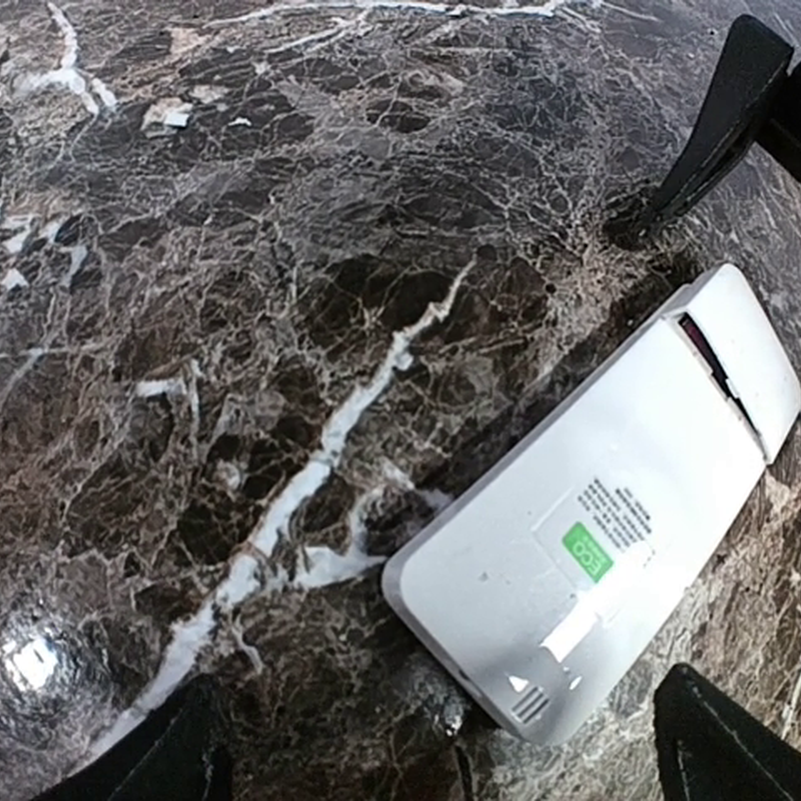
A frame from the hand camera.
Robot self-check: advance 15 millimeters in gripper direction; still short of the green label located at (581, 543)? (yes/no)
Yes.
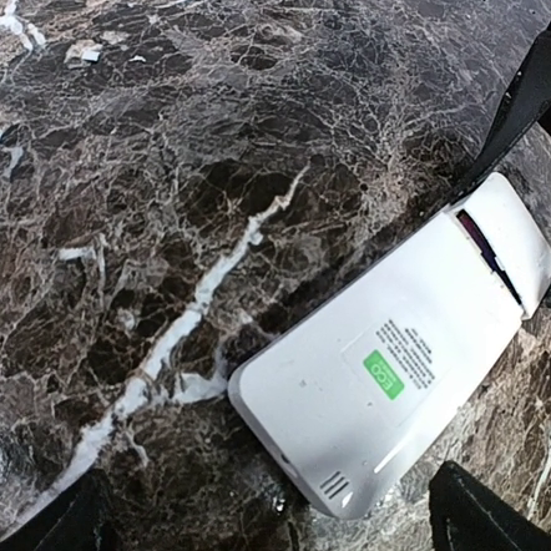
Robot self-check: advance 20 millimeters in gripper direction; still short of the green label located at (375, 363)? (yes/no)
Yes.
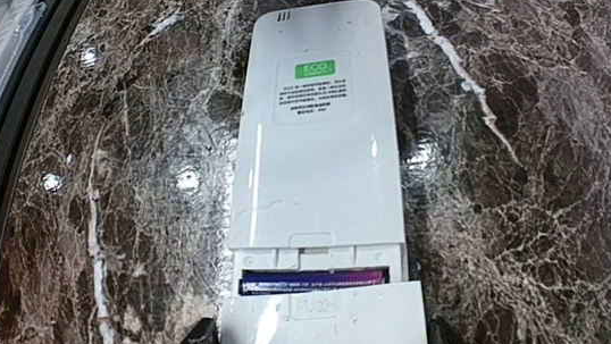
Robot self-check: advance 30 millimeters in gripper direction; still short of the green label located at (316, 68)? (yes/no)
Yes.
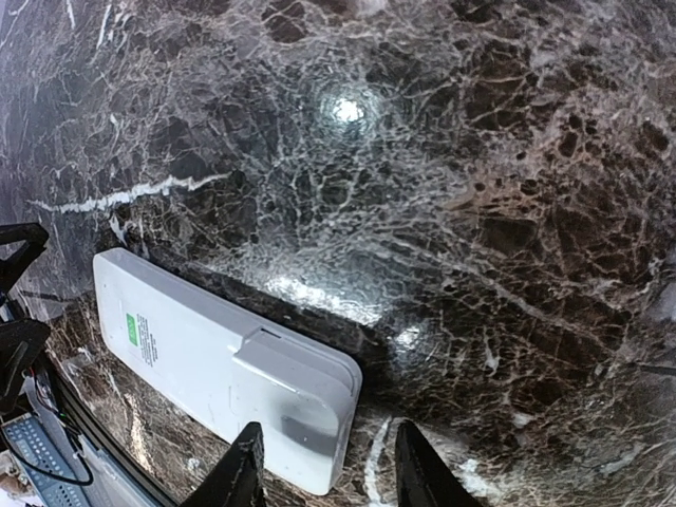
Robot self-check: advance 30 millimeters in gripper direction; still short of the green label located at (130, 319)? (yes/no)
Yes.
